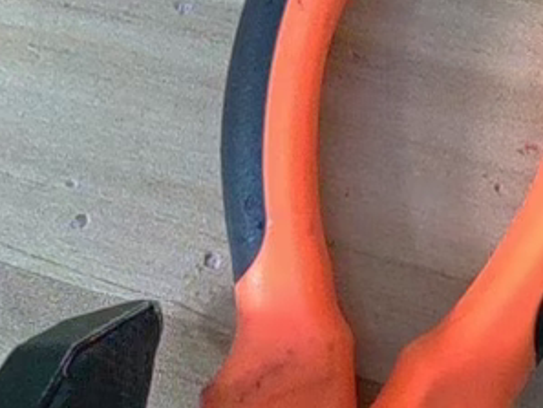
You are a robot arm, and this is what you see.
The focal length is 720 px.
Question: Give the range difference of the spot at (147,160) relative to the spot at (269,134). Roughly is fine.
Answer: 2 cm.

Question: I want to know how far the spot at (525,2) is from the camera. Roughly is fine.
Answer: 11 cm.

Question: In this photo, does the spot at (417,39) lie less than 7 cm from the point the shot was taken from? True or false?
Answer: False.

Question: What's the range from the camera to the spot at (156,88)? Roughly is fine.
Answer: 12 cm.

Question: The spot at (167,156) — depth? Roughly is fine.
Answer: 12 cm.

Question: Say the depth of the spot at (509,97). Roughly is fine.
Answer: 11 cm.

